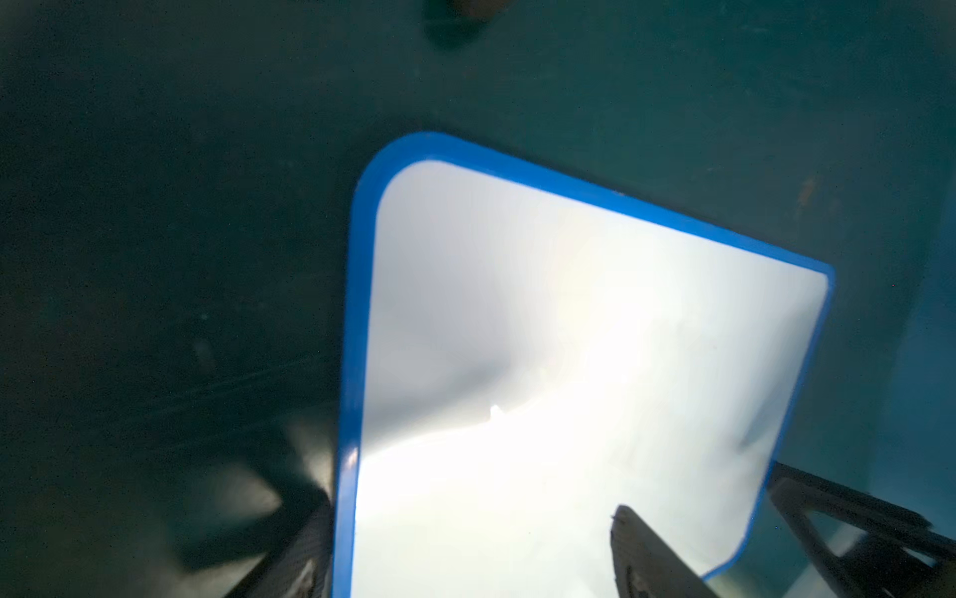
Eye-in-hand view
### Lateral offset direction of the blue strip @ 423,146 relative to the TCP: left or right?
Left

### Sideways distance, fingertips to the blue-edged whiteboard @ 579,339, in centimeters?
Right 3.8cm

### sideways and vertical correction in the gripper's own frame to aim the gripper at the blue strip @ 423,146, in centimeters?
Left 1.2cm / up 8.5cm

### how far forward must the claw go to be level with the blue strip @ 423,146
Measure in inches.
1.1in

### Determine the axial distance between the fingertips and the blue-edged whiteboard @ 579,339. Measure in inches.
1.6in

